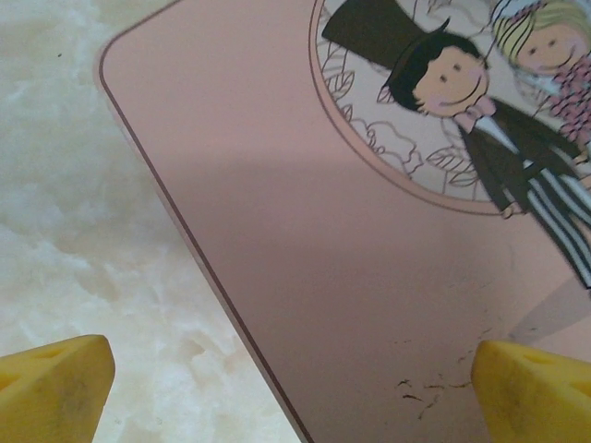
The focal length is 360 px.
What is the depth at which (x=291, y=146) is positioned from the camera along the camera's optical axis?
116 mm

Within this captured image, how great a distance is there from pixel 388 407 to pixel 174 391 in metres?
0.13

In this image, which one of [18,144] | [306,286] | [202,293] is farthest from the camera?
[18,144]

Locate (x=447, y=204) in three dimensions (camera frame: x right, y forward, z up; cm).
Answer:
(4.8, 11.0, 0.6)

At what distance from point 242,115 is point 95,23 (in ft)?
0.59

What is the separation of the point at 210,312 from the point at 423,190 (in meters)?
0.13

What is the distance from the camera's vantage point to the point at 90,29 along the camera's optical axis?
22.9 centimetres

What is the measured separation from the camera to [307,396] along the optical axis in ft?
0.34

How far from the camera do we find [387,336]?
0.10 m

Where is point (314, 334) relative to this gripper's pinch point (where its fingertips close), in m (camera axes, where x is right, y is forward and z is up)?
(0.006, 0.013, 0.002)

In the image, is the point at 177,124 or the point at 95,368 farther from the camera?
the point at 177,124

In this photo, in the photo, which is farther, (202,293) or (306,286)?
(202,293)

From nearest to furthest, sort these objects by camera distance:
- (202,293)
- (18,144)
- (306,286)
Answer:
(306,286) → (202,293) → (18,144)

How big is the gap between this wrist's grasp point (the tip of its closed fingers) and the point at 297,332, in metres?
0.01

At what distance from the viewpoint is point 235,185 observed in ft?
0.38

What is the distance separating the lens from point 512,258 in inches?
4.17

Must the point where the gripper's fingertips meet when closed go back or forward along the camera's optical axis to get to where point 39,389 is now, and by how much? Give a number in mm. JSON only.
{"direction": "back", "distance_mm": 24}

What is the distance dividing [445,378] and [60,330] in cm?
19.6

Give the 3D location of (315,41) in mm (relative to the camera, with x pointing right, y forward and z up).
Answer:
(9, 122, 61)

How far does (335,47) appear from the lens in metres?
0.12

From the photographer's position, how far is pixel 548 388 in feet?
0.23

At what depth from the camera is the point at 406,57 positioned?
4.66 inches

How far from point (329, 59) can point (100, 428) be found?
0.681ft

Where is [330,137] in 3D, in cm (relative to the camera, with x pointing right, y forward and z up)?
(1.3, 11.6, 2.8)

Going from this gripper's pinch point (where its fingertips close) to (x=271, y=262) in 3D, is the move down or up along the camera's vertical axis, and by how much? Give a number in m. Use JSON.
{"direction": "up", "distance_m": 0.023}

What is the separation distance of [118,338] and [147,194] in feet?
0.26

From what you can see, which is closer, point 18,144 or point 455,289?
point 455,289
